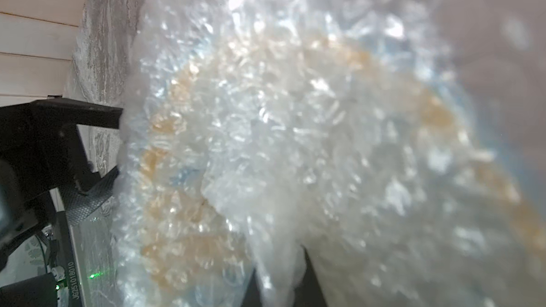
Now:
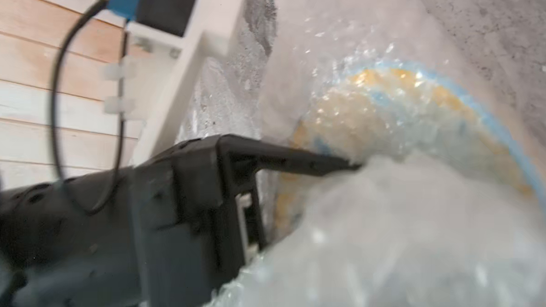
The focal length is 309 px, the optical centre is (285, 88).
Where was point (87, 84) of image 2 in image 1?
out of view
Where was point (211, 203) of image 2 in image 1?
moved
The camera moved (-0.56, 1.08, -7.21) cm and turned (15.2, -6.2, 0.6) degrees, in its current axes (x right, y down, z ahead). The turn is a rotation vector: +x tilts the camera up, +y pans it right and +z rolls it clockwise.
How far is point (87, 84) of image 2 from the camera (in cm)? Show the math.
In image 1: out of view, so can't triangulate
Depth ≈ 53.2 cm
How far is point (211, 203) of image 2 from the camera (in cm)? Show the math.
In image 1: it moved, so can't triangulate
Depth ≈ 10.5 cm
